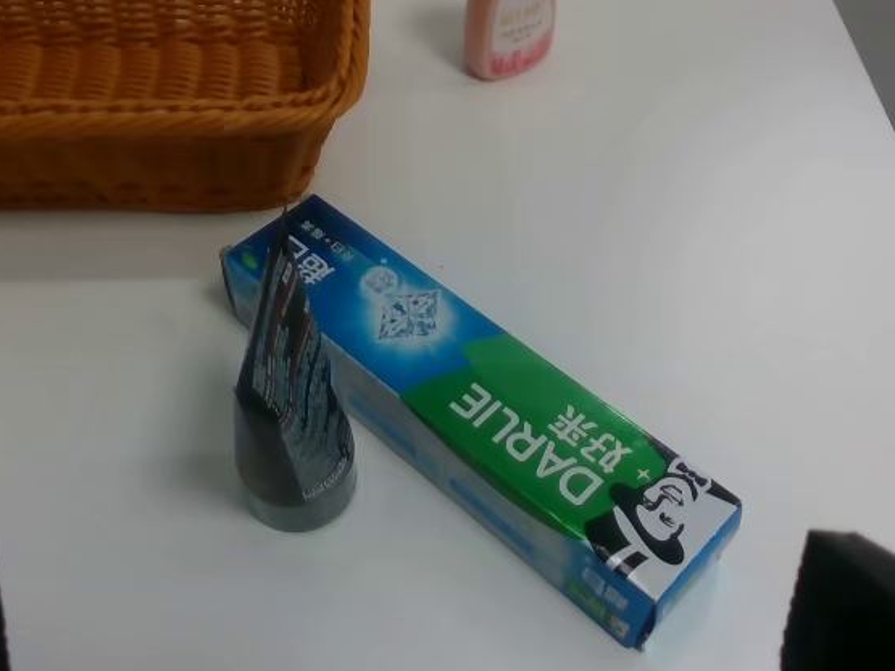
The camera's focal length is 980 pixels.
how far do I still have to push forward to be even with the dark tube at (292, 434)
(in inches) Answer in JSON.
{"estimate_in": 7.8}
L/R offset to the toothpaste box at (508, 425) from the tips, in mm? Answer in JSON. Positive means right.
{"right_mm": 53}
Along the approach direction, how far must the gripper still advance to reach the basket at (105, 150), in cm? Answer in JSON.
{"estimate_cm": 35.7}
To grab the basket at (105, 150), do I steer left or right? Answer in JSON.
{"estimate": "left"}
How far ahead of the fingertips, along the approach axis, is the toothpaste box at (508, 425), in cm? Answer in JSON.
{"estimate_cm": 24.1}
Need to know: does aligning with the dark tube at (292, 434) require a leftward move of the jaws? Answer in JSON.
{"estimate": true}
